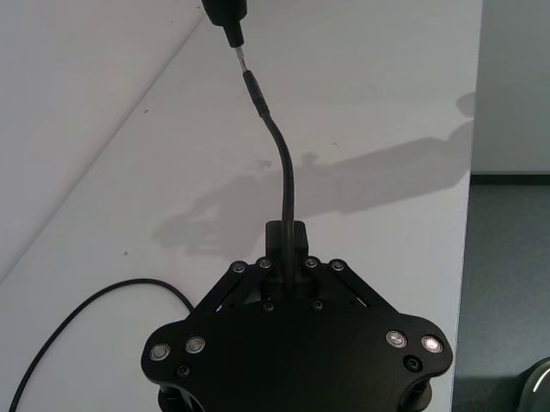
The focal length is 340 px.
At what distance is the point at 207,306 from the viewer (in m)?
0.127

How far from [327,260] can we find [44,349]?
298mm

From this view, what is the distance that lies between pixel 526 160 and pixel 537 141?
8.4 cm

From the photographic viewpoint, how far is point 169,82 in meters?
0.592

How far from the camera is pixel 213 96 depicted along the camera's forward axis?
1.678 feet

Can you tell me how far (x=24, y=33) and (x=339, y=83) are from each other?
403mm

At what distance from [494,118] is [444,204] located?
0.905 m

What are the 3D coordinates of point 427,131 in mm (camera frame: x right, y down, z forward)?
(150, -77, 333)

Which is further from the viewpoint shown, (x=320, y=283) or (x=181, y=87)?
(x=181, y=87)

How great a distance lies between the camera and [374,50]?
442mm

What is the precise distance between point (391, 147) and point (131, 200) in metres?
0.317

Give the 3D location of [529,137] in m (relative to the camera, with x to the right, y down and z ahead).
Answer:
(0.758, -0.215, 1.000)

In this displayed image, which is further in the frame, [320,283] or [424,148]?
[424,148]

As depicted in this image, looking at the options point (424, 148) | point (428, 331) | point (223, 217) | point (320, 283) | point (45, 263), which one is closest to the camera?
point (428, 331)

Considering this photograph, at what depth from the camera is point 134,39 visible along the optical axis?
577 mm

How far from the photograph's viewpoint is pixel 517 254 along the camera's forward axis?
3.269 ft

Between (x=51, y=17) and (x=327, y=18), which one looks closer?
(x=51, y=17)

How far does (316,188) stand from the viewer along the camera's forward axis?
33.9 cm

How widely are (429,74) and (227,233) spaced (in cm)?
28.6

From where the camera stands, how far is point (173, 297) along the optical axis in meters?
0.322

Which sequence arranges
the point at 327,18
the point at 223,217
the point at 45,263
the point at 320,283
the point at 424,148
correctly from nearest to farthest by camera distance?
the point at 320,283
the point at 424,148
the point at 223,217
the point at 45,263
the point at 327,18

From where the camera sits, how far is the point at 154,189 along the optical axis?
428 mm

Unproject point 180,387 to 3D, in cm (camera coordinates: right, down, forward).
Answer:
(-2.5, 4.7, 9.0)
